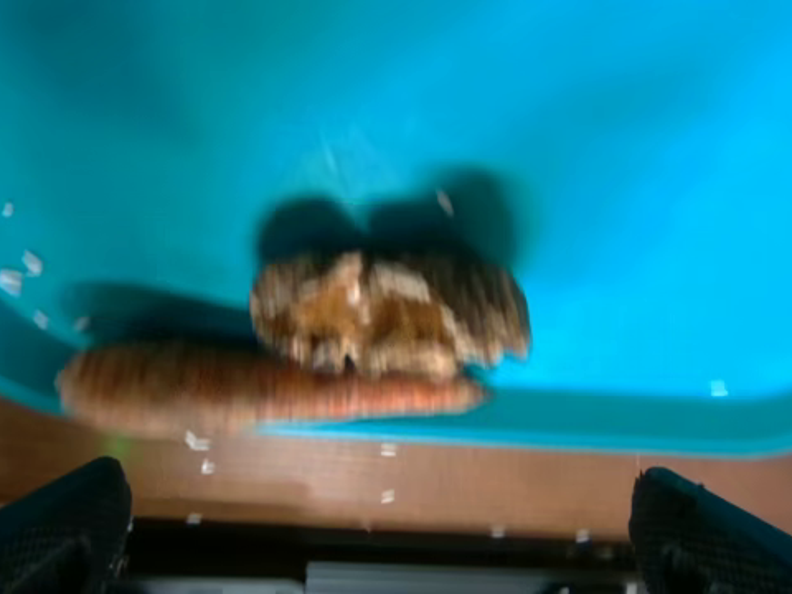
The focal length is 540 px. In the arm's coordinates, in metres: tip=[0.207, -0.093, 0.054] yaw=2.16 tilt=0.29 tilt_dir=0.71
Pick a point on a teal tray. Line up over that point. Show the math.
Teal tray: pixel (657, 146)
Spot straight below the gripper: (372, 311)
Offset right in the picture ≈ 0.065 m
Offset up in the picture ≈ 0.032 m
Picture right, in the arm's axes = (cos(yaw), sin(yaw)) = (cos(2.16), sin(2.16)) = (-0.556, 0.831)
Picture up, in the arm's axes = (-sin(yaw), cos(yaw)) = (-0.831, -0.556)
Move = offset right · picture right + offset up · picture up = 0.065 · (-0.556, 0.831) + 0.032 · (-0.831, -0.556) = (-0.063, 0.036) m
Target = tip + move = (0.207, -0.093) + (-0.063, 0.036) = (0.144, -0.057) m
Distance to move = √((-0.063)² + 0.036²) = 0.073 m
Lined up already (within 0.02 m)? 0.073 ≥ 0.02, so no
